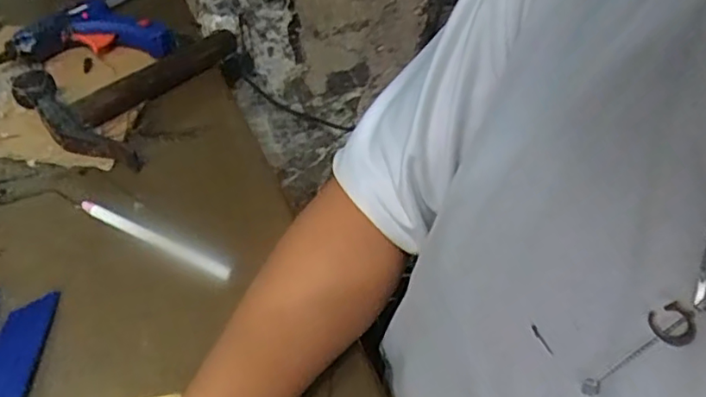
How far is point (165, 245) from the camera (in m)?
0.402
